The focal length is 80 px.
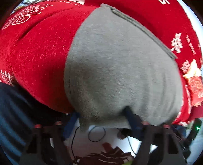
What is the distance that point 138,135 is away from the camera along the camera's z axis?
62 millimetres

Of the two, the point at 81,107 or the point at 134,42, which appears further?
the point at 134,42

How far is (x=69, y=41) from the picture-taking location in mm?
83

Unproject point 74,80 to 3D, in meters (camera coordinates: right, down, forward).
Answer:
(-0.032, -0.007, 0.086)

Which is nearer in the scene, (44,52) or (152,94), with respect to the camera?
(44,52)

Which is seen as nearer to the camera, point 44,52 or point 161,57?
point 44,52

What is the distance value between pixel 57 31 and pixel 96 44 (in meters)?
0.061

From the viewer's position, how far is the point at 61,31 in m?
0.078

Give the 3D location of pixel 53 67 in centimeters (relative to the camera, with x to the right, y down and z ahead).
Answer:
(-5.8, -2.2, 7.7)

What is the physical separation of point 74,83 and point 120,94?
2.35 inches

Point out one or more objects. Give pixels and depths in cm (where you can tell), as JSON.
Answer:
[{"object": "red cloth", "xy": [38, 51]}, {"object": "grey knit garment", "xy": [120, 66], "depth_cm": 10.2}]

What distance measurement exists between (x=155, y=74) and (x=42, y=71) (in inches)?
7.19

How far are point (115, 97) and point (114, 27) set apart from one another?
0.399 feet

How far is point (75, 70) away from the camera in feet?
0.279

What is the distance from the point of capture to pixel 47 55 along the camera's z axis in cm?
7.3

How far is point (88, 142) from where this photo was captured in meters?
0.406

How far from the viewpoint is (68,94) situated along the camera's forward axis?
0.288 ft

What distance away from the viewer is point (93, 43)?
9.2cm
